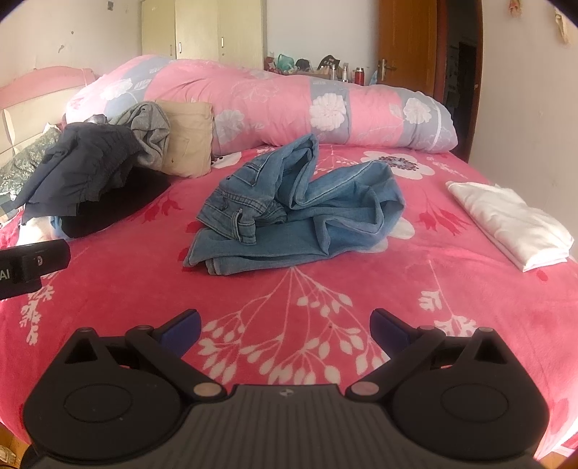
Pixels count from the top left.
Find the depth of the crumpled jeans @ 296,206. I need it in cm.
Answer: 41 centimeters
As seen in the photo, which lies farther from the camera: the bed @ 325,307 or the surface at 495,209?
Answer: the surface at 495,209
which one closer to camera, the surface at 235,134 or the surface at 154,111?
Answer: the surface at 154,111
Compare the depth of the surface at 153,138 and the surface at 210,224. Which is farther?
Answer: the surface at 153,138
The surface at 241,148 — depth in cm?
Answer: 81 centimeters
From this vantage point, how far off is the surface at 261,78 in cm?
Answer: 78 centimeters
How far is it from the bed @ 325,307 over to the crumpled jeans @ 296,206 in cm?
Answer: 17 centimeters
